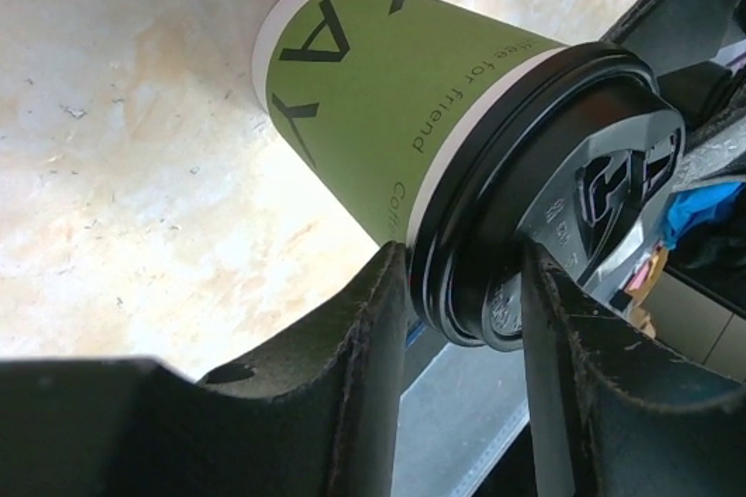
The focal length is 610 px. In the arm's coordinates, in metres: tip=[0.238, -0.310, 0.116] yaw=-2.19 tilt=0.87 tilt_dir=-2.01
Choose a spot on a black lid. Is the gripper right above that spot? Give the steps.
Black lid: at (562, 166)
Where the gripper would land: (329, 165)
Error right in the image ≈ 0.015 m
Error up in the image ≈ 0.028 m
Image right, in the arm's axes = (cos(yaw), sin(yaw)) = (cos(-2.19), sin(-2.19)) = (-0.580, -0.814)
Image up, in the arm's axes = (-sin(yaw), cos(yaw)) = (0.814, -0.580)
Move = error right × image right + error up × image up = 0.015 × (-0.580, -0.814) + 0.028 × (0.814, -0.580) = (0.014, -0.028) m
Target = tip + move = (0.238, -0.310) + (0.014, -0.028) = (0.252, -0.338) m
Length of the move = √(0.014² + (-0.028)²) = 0.031 m
Lined up (within 0.02 m)? 0.031 ≥ 0.02, so no
